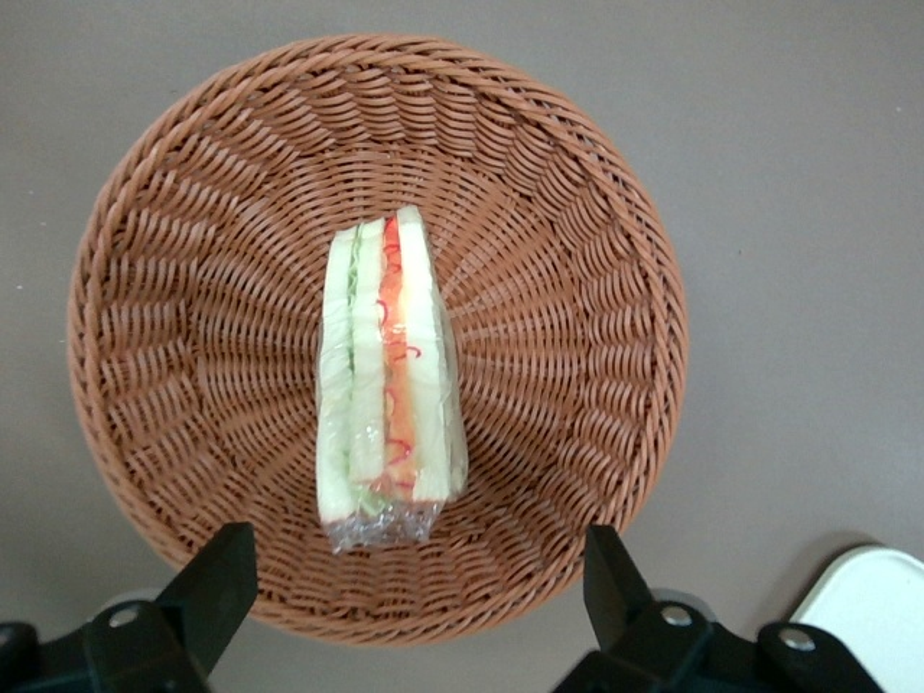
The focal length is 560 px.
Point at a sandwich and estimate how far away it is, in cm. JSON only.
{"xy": [389, 383], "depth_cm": 21.4}
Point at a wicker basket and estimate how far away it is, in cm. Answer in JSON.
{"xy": [579, 217], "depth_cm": 27.6}
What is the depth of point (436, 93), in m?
0.257
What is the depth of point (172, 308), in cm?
29.4
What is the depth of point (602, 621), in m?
0.126
